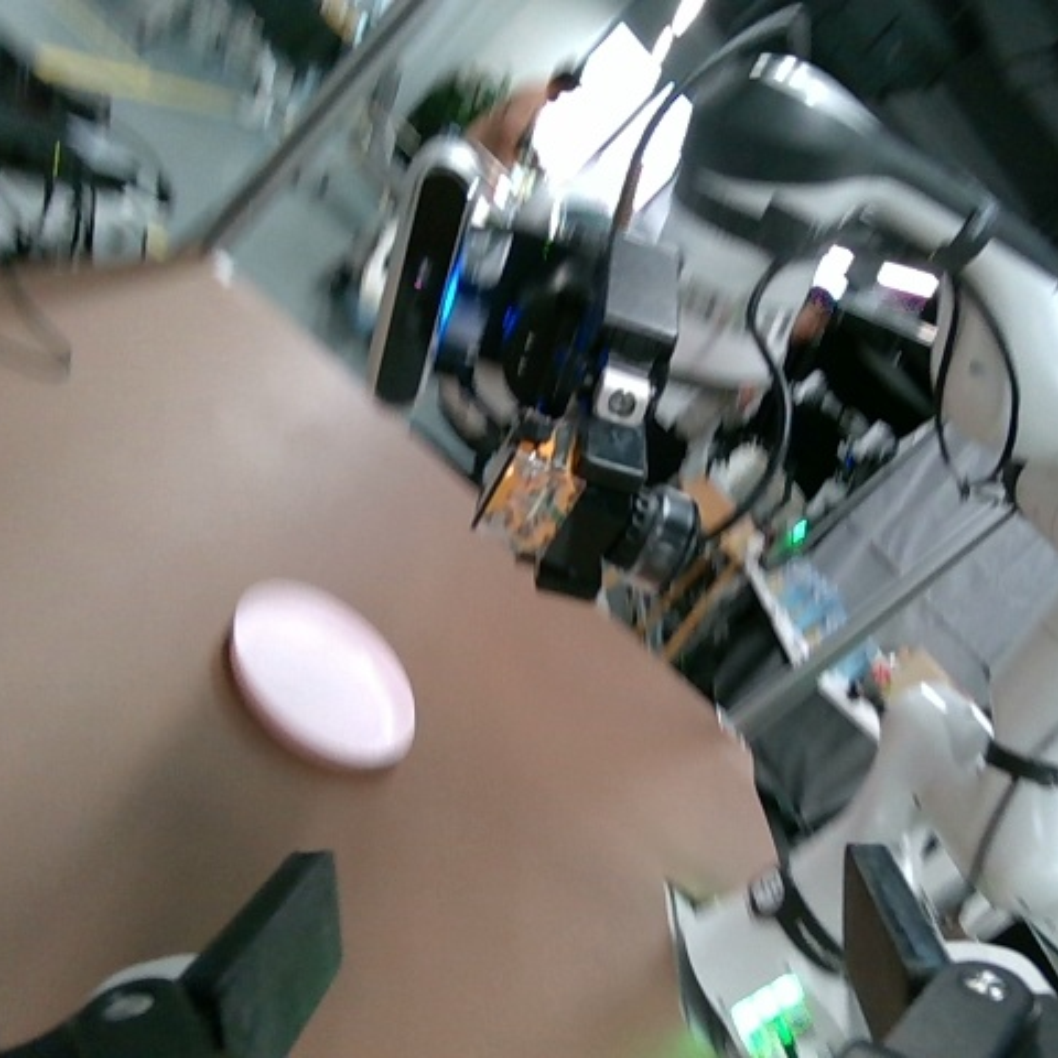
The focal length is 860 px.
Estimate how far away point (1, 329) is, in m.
0.774
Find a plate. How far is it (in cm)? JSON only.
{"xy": [318, 673], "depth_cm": 74.3}
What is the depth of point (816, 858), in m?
0.870
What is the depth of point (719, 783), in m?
1.361
